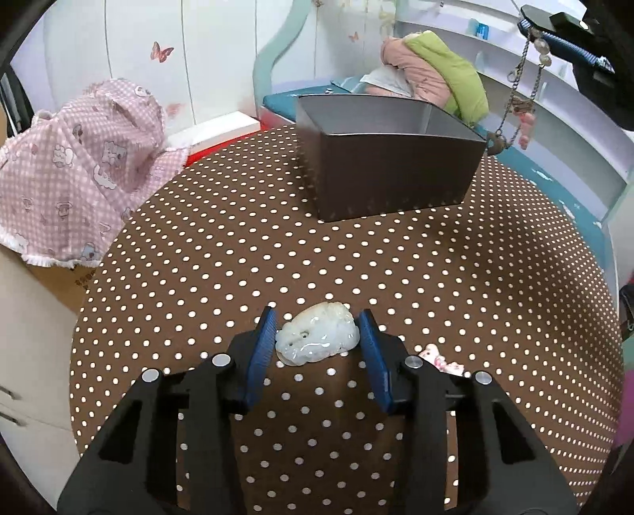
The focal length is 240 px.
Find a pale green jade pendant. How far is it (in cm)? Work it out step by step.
Pixel: (317, 338)
Edges: (306, 308), (323, 359)
Size in pixels = √((323 − 306)² + (359 − 308)²) = 54 px
Real size ≈ 2.7 cm
Depth = focal length × real size / size in pixels = 240 × 2.7 / 54 = 12.0 cm
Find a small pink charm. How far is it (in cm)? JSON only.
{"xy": [440, 359], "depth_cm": 11.0}
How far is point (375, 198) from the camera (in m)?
0.169
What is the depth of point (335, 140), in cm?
12.6
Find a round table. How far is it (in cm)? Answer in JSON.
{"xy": [475, 285], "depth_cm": 14.4}
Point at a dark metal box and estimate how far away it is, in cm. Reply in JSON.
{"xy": [390, 174], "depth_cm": 15.3}
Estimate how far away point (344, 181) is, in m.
0.150
